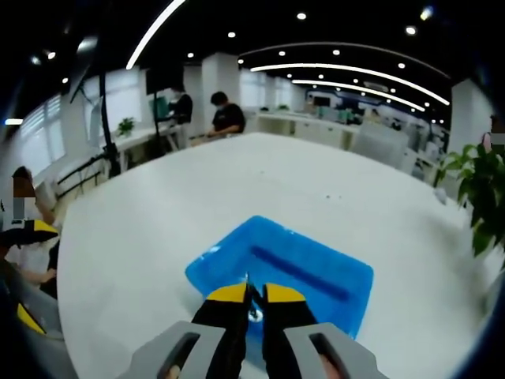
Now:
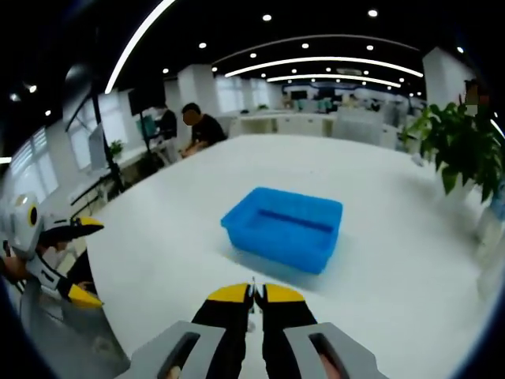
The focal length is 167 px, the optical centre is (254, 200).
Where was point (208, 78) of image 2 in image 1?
[233, 69]
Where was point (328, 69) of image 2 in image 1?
[355, 81]
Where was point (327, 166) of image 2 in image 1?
[347, 189]
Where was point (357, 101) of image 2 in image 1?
[378, 118]
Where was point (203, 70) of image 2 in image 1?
[228, 61]
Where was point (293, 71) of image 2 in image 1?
[320, 76]
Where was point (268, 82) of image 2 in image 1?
[293, 83]
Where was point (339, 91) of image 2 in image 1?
[363, 104]
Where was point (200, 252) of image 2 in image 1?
[166, 288]
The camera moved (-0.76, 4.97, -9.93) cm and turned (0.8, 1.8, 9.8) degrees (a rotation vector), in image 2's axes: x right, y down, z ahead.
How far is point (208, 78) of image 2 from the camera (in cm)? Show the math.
Same point in image 1: (233, 69)
Lens distortion: too large to triangulate
Depth ≈ 304.3 cm
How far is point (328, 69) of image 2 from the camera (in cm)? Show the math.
Same point in image 1: (355, 81)
Lens distortion: too large to triangulate
Depth ≈ 354.0 cm
